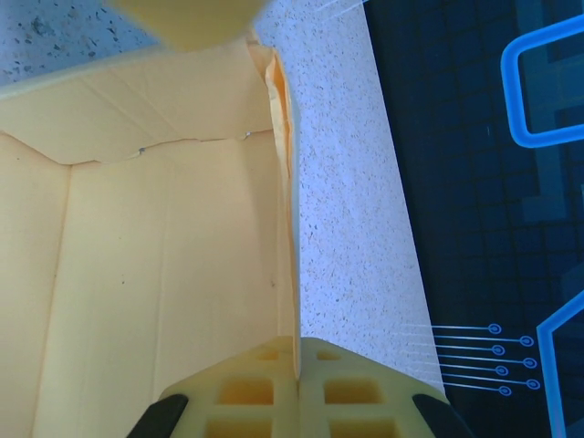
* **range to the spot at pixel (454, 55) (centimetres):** 45.4
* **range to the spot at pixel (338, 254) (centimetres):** 33.7
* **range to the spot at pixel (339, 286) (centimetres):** 33.3
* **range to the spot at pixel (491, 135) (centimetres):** 46.2
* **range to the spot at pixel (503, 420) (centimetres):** 57.5
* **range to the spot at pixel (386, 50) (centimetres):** 49.4
